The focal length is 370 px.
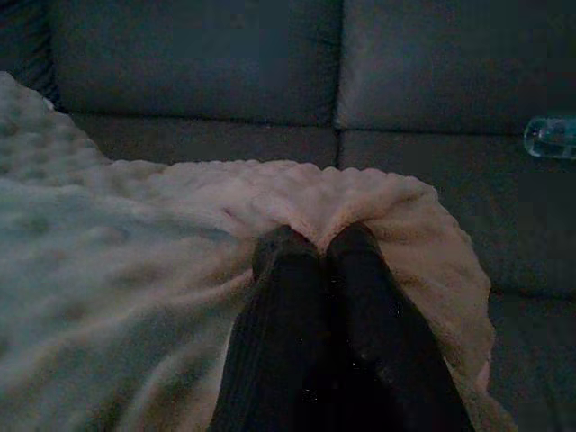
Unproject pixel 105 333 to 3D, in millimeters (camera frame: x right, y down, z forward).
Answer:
(-42, 28, 83)

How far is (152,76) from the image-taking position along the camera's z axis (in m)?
0.63

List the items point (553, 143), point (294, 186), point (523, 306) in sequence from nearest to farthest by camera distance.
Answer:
point (294, 186) < point (523, 306) < point (553, 143)

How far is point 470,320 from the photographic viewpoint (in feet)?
0.34

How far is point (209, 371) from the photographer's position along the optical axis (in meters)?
0.08

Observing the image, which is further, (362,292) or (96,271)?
(96,271)

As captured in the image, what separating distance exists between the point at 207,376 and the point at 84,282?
0.04 metres

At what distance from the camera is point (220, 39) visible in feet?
1.98

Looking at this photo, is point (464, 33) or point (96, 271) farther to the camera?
point (464, 33)

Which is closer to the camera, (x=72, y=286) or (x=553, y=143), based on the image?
(x=72, y=286)

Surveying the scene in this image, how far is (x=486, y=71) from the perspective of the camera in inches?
22.30

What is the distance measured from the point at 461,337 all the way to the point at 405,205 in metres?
0.05

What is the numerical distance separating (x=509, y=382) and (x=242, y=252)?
0.35 meters

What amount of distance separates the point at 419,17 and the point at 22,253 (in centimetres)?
61.7

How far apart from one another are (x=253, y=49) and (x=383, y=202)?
1.859 ft

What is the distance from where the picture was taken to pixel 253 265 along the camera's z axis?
0.291 ft

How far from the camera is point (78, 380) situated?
7.7cm

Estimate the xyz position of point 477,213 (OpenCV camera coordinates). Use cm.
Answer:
(24.7, 0.1, 47.6)

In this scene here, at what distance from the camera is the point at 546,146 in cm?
55.6

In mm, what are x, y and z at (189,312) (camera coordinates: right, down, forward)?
(-24, 24, 89)

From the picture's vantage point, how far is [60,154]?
0.644ft

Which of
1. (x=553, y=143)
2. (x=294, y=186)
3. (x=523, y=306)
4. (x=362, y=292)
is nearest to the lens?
(x=362, y=292)

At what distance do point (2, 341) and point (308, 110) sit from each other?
60.9 cm
